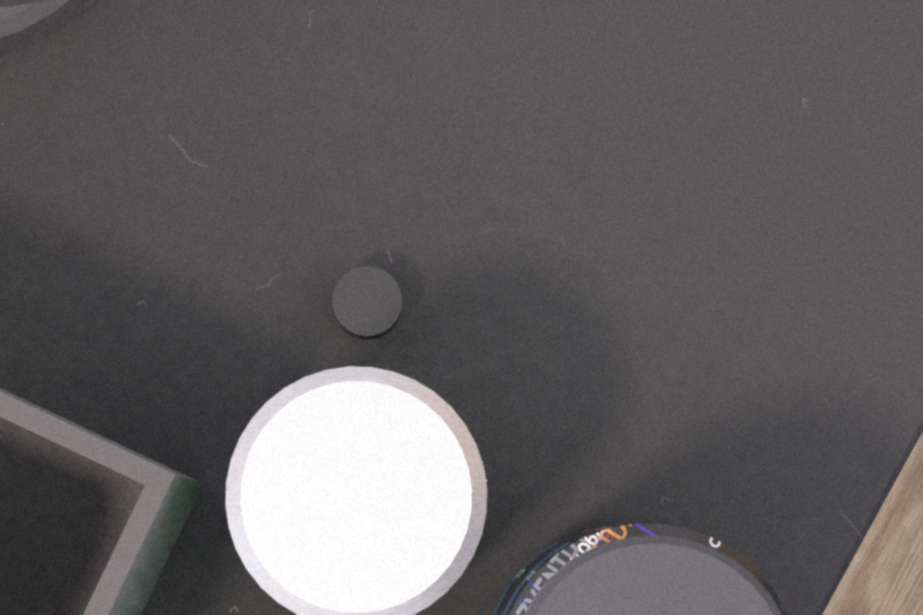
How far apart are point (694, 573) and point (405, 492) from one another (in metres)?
0.076

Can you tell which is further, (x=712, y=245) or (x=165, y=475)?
(x=712, y=245)

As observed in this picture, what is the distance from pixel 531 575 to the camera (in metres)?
0.845

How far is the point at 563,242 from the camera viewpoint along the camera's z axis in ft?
3.121

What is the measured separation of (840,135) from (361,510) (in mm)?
215

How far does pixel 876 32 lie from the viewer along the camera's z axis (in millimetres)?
958

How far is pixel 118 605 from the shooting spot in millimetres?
842

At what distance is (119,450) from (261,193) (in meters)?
0.146

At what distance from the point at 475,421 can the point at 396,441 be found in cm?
12.5

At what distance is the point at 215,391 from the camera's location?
3.104ft

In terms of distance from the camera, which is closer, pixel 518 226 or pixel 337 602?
pixel 337 602

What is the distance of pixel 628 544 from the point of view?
31.83 inches

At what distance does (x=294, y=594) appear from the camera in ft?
2.692

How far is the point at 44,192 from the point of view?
0.949 metres

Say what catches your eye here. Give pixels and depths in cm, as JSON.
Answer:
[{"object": "can", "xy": [356, 495], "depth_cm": 82.3}]

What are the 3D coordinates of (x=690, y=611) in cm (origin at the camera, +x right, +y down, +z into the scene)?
(5.6, 7.5, 80.7)

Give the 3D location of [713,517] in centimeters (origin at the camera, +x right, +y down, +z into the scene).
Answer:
(7.3, 6.1, 94.6)
